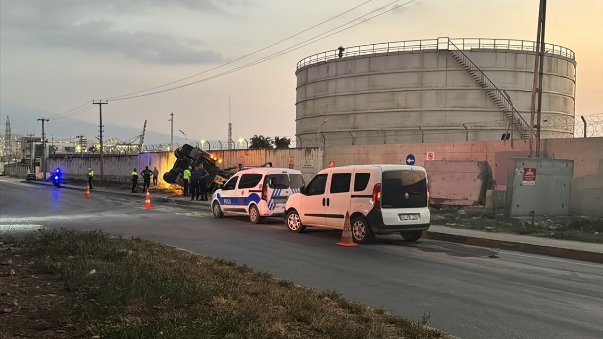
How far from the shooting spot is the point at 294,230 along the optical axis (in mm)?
13219

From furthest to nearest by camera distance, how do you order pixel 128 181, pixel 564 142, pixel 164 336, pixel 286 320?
pixel 128 181 > pixel 564 142 > pixel 286 320 > pixel 164 336

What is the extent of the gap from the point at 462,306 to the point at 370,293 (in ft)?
4.03

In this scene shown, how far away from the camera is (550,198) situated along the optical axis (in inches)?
562

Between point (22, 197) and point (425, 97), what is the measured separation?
3453 centimetres

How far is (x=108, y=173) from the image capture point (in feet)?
164

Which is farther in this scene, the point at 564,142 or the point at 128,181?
the point at 128,181

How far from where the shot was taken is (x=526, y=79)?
45.3 m

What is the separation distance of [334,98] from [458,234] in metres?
37.3

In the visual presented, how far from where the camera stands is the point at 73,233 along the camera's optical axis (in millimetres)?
9391

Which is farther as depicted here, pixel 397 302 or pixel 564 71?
pixel 564 71

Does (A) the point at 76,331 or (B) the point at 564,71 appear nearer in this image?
(A) the point at 76,331

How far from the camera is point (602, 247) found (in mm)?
10125

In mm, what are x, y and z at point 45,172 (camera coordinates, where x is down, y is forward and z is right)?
(392, 68250, -38784)

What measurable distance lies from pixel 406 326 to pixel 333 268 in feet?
11.8

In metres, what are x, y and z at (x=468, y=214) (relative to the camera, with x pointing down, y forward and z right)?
(1.58, 15.81, 5.84)

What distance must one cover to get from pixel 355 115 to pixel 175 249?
39.0 metres

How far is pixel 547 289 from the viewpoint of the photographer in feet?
22.6

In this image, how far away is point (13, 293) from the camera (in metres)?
4.97

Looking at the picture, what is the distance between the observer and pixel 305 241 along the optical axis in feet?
37.4

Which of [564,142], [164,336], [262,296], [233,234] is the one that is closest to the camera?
[164,336]

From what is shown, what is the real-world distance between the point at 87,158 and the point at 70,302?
193 ft

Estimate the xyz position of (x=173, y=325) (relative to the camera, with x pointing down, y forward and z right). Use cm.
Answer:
(134, 386, -109)
